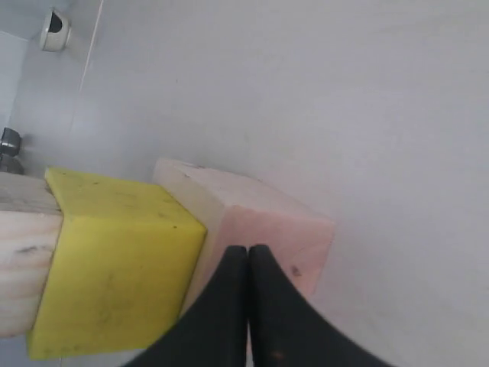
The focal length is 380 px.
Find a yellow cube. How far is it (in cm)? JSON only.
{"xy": [130, 242], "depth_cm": 15.5}
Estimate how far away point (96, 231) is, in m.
0.15
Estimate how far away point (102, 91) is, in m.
0.65
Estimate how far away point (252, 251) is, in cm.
11.2
